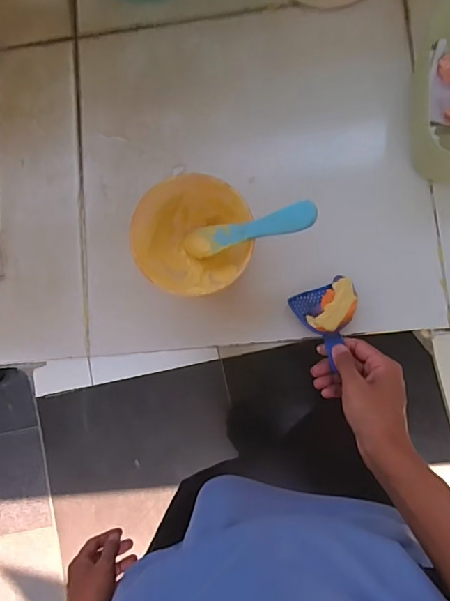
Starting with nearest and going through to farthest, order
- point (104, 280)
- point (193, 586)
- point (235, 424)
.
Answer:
point (193, 586) → point (104, 280) → point (235, 424)

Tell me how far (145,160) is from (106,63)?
133 millimetres

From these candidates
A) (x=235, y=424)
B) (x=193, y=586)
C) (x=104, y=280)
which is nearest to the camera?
(x=193, y=586)

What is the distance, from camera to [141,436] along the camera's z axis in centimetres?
133.3

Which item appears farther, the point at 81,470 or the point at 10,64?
the point at 81,470

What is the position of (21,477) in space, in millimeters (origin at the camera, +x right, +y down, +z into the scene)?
(-623, 544, 1360)

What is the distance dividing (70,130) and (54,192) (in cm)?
7.9

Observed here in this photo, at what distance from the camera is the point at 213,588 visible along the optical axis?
32.1 centimetres

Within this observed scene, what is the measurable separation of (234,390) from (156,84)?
900 mm

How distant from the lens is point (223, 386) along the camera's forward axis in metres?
1.310

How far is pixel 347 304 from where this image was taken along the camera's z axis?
46.0cm

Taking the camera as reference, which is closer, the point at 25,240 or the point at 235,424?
the point at 25,240

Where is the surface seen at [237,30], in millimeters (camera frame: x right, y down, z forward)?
(15, -323, 531)

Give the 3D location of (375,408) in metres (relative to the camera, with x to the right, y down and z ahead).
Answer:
(0.139, 0.101, 0.412)

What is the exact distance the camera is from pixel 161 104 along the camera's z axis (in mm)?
531

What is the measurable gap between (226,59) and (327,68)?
0.392ft

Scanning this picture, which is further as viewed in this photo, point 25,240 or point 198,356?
point 198,356

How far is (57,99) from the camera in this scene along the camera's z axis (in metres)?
0.545

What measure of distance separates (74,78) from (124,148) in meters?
0.112

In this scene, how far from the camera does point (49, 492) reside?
1346 mm

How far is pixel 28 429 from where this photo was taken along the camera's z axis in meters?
1.370

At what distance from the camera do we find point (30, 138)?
0.543 meters

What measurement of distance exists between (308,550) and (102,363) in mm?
1087
